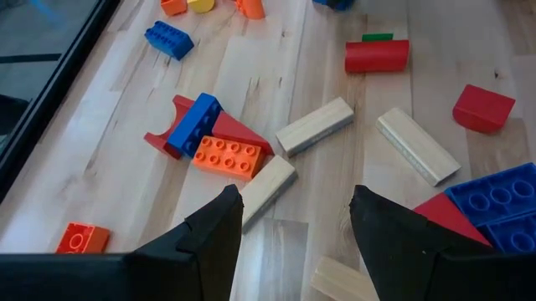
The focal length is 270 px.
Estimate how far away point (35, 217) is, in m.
0.299
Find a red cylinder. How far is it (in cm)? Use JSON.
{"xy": [380, 55], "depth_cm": 27.2}
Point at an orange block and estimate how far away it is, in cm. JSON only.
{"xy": [229, 158], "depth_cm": 25.6}
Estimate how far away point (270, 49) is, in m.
0.340
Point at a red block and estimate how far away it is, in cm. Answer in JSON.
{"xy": [482, 108], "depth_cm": 22.9}
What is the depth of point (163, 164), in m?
0.297
